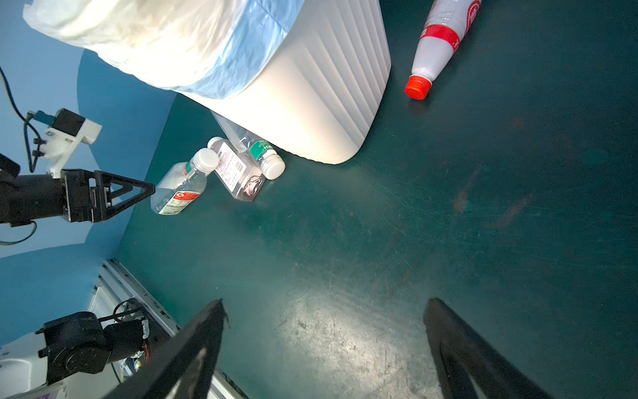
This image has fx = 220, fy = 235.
I want to know the distance between the gripper fingertips and the red-capped white bottle. (Unit: centimeters)
31.8 cm

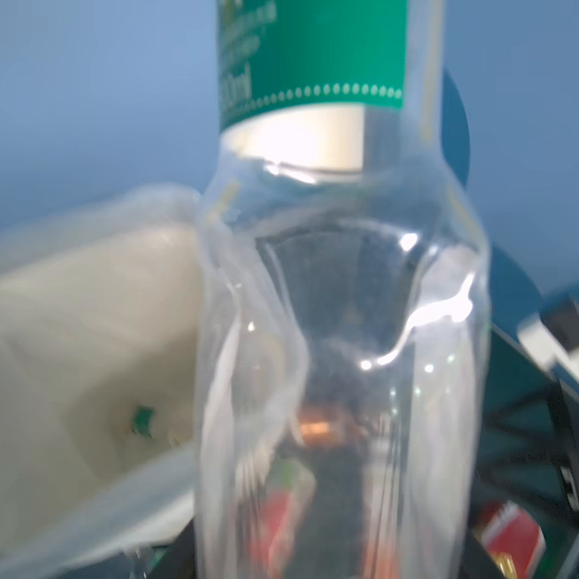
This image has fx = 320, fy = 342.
I want to know the distance between the gripper fingertips and the cream-white bin located at <38, 326>. (Unit: centimeters)
31.3 cm

